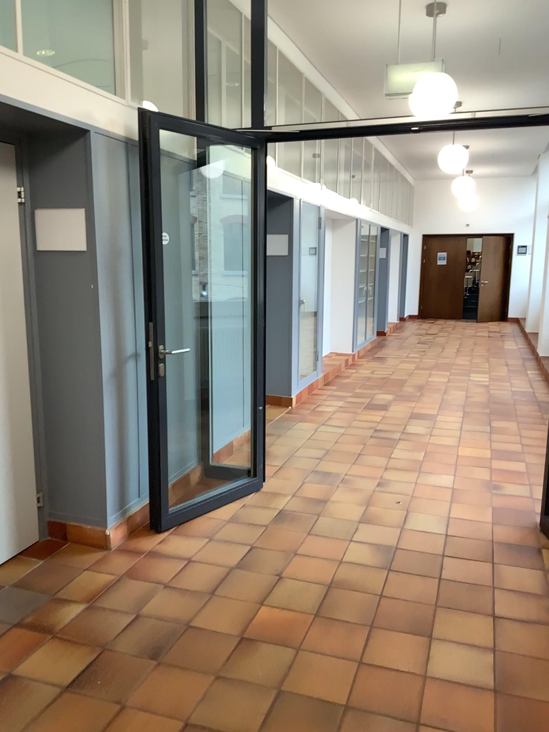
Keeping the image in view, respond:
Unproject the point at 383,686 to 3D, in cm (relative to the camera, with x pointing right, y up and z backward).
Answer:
(40, -120, -222)

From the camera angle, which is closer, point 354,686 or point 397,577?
point 354,686

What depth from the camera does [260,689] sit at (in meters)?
2.20

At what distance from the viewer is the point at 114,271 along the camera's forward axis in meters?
3.20

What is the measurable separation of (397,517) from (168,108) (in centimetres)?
302

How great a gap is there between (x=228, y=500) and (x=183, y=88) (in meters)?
2.69

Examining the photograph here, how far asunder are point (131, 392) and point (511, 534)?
2.28 metres

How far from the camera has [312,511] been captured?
12.3 feet

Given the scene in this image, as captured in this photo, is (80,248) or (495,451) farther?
(495,451)

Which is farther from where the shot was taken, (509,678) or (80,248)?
(80,248)

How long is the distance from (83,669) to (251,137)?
2933 mm

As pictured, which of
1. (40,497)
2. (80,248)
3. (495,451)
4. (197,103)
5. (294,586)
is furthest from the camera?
(495,451)

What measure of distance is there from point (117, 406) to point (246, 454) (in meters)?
1.55

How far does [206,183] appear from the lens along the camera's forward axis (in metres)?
4.08

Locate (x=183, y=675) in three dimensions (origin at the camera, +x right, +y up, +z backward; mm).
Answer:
(-337, -1183, -2273)

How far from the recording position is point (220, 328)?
4.35m

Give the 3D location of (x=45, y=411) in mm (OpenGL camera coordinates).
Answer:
(-1230, -291, -3289)

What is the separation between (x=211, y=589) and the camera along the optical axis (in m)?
2.87

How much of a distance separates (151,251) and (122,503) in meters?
1.40

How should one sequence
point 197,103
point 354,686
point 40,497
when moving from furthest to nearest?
point 197,103, point 40,497, point 354,686

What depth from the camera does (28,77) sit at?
2.55 metres

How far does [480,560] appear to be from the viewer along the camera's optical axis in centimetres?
315

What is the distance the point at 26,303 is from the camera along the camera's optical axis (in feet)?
10.3
